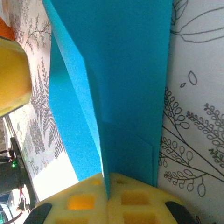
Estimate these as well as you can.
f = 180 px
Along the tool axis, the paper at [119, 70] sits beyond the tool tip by 0.6 centimeters.
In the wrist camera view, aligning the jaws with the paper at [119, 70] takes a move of 0.4 centimeters to the right and 5.5 centimeters up.
